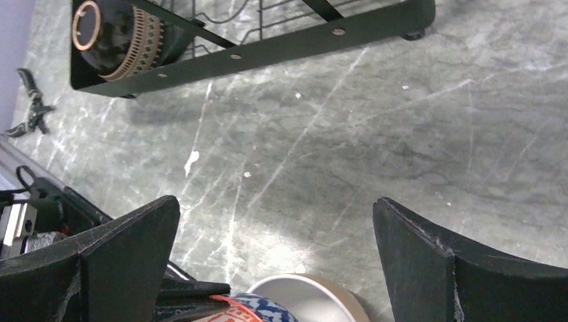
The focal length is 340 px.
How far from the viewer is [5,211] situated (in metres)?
0.42

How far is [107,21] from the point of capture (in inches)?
14.11

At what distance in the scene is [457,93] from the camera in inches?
9.79

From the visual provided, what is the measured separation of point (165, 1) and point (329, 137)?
0.29m

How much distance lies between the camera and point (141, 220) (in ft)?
0.38

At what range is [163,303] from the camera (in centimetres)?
19.1

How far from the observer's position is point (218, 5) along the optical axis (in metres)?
0.38

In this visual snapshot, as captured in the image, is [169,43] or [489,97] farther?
[169,43]

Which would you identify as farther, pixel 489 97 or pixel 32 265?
pixel 489 97

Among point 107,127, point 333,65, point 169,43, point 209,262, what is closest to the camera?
point 333,65

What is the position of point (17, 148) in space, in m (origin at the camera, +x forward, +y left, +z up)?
(0.647, 0.507, 0.025)

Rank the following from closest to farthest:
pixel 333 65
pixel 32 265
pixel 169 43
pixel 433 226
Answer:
pixel 32 265 < pixel 433 226 < pixel 333 65 < pixel 169 43

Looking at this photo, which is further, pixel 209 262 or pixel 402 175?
pixel 209 262

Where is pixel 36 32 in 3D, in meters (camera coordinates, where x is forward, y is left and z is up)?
(0.631, 0.460, 0.238)

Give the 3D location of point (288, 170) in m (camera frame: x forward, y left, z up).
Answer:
(0.324, -0.004, -0.008)

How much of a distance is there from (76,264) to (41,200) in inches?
20.70

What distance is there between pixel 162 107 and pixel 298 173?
0.21 m

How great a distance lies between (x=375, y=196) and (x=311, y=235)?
69 mm

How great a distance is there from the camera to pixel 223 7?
1.244 feet

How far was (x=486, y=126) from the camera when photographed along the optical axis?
0.24m

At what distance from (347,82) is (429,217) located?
0.13 metres

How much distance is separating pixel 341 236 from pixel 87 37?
0.34m

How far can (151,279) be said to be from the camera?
0.396ft
